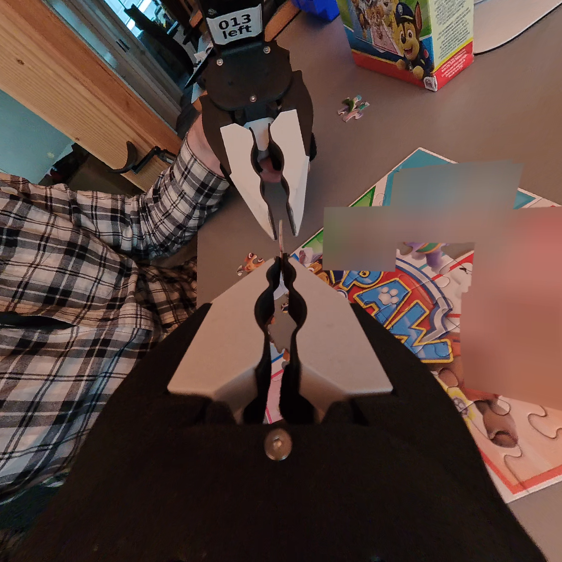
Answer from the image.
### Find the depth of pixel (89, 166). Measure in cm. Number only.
257.3

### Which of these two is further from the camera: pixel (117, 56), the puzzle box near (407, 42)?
pixel (117, 56)

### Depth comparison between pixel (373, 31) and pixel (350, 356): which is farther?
pixel (373, 31)

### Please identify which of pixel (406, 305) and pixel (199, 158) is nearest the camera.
pixel (406, 305)

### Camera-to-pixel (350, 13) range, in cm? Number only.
30.0

